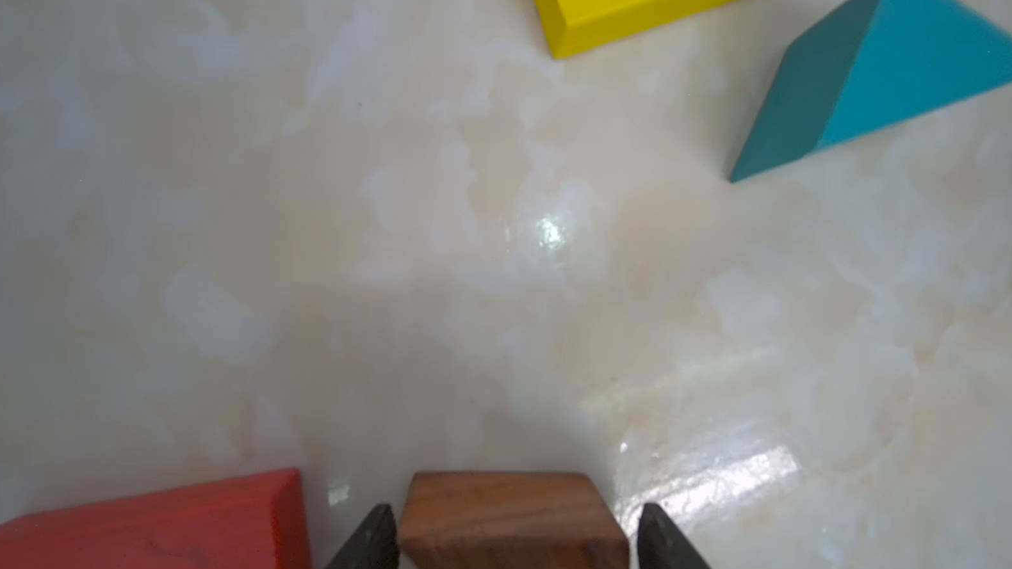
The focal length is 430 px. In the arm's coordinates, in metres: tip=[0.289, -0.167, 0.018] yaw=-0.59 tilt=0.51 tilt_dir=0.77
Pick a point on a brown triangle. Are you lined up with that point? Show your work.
Brown triangle: pixel (509, 552)
Spot straight below the gripper: (520, 531)
Error right in the image ≈ -0.004 m
Error up in the image ≈ 0.004 m
Image right, in the arm's axes = (cos(yaw), sin(yaw)) = (cos(-0.59), sin(-0.59)) = (0.831, -0.556)
Image up, in the arm's axes = (-sin(yaw), cos(yaw)) = (0.556, 0.831)
Move = error right × image right + error up × image up = -0.004 × (0.831, -0.556) + 0.004 × (0.556, 0.831) = (-0.001, 0.006) m
New position = tip + move = (0.289, -0.167) + (-0.001, 0.006) = (0.288, -0.161) m
Distance to move = √((-0.001)² + 0.006²) = 0.006 m
Lined up (within 0.02 m)? 0.006 < 0.02, so yes
